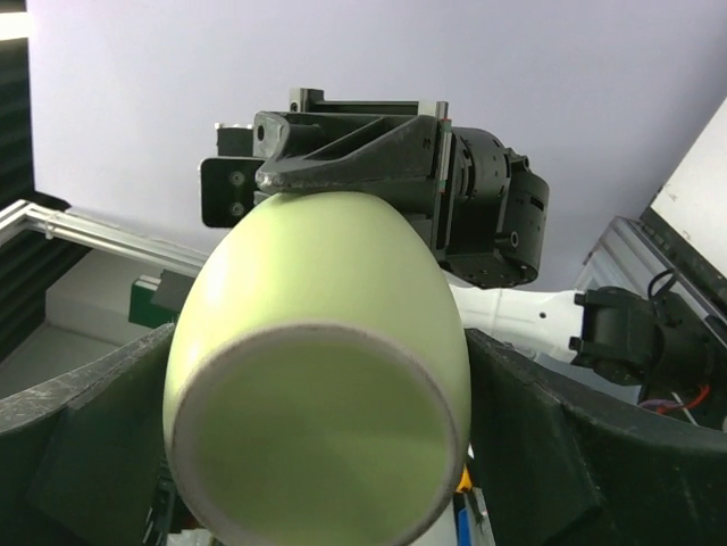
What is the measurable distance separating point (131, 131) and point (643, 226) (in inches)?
30.51

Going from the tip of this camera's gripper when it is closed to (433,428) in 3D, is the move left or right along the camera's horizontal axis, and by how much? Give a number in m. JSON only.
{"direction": "right", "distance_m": 0.027}

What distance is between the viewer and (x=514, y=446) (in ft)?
0.335

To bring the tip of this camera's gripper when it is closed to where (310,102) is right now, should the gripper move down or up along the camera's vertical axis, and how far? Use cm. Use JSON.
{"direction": "up", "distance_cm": 10.5}

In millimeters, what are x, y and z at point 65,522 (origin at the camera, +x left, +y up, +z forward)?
(48, -40, 75)

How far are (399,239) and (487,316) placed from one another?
0.424 metres

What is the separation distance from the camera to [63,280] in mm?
3682

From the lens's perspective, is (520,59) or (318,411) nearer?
(318,411)

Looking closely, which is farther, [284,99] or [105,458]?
[284,99]

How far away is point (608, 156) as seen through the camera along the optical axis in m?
0.724

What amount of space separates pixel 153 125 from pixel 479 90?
0.488 m

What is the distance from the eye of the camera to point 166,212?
814 mm

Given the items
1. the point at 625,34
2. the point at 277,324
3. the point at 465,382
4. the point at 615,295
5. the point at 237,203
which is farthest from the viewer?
the point at 625,34

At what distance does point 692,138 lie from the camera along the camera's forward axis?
70.4cm

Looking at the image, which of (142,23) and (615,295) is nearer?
(615,295)

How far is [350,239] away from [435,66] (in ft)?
2.068

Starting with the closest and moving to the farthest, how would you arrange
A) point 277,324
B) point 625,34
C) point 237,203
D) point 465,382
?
point 277,324 < point 465,382 < point 237,203 < point 625,34

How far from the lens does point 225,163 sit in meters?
0.278

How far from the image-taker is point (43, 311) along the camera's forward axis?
3.649m

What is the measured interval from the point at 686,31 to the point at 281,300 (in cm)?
75.3

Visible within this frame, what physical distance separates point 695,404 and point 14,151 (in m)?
3.438

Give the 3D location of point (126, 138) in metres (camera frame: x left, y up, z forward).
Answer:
(0.376, 0.214, 0.753)

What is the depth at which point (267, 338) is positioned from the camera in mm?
86

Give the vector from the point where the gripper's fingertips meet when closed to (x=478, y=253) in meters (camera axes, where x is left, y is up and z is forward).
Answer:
(-0.086, 0.030, 0.168)

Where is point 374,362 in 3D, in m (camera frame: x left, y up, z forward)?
(-0.002, -0.016, 0.089)

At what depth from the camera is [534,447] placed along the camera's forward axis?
9.3cm

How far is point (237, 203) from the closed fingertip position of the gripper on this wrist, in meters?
0.161
